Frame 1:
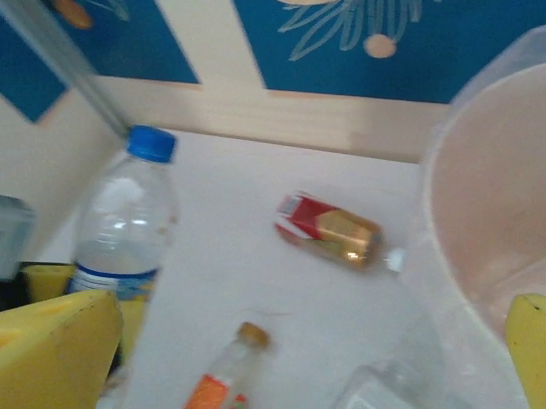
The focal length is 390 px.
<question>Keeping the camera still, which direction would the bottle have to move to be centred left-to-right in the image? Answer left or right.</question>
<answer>right</answer>
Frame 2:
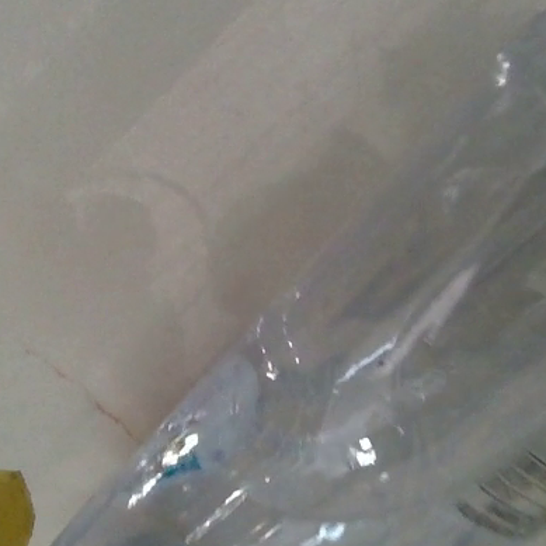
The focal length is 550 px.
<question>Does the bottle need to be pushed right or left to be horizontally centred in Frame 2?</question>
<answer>left</answer>
